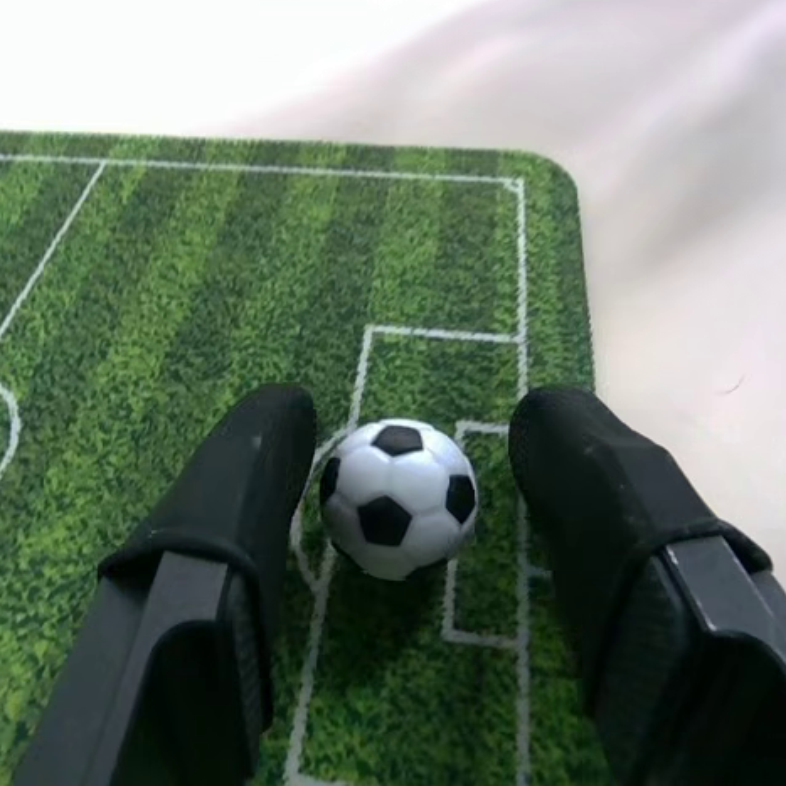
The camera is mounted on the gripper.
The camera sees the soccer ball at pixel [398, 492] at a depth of 9.4 cm.
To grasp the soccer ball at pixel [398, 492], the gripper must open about 2.3 cm.
